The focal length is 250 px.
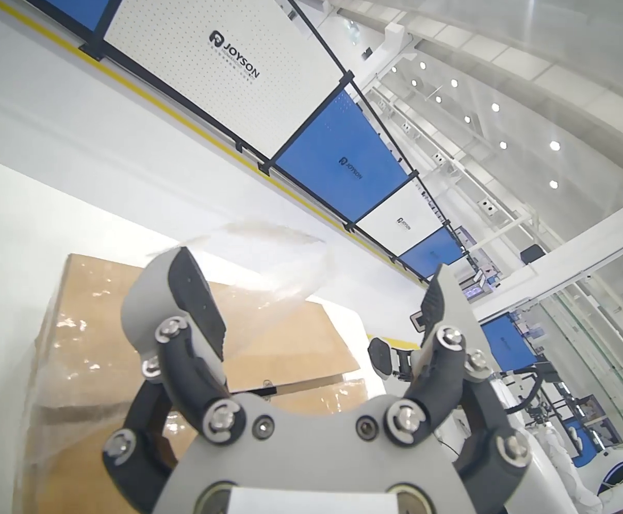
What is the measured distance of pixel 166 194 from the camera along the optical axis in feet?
4.542

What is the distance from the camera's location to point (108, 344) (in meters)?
0.162

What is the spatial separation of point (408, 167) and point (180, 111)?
2.418m

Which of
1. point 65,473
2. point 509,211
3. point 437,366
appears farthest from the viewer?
point 509,211

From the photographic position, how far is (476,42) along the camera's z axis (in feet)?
17.182

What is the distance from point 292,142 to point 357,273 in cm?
156.6

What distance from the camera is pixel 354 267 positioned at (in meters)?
2.872

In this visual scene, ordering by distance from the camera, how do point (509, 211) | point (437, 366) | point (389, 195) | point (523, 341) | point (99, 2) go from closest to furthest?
point (437, 366), point (99, 2), point (389, 195), point (523, 341), point (509, 211)

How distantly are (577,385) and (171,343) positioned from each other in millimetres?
7187

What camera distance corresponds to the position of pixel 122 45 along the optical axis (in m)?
1.529

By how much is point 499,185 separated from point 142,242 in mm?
7872

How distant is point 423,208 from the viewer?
3.474 meters

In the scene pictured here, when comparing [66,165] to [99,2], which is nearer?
[66,165]

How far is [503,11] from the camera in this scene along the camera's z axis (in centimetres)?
428.0

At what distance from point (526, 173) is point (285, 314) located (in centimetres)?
795.7

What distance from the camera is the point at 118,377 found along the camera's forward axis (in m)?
0.156

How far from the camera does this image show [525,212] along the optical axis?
5.621 metres

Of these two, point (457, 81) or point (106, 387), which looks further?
point (457, 81)

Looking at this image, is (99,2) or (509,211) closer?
(99,2)

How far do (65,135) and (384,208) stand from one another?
312.4 cm

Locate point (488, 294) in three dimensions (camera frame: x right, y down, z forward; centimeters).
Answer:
(404.3, 85.6, 546.9)

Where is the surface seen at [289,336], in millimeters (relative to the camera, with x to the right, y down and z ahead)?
(-25, 94, 289)

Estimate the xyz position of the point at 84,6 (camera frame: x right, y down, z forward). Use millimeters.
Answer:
(-1401, -1538, 1317)
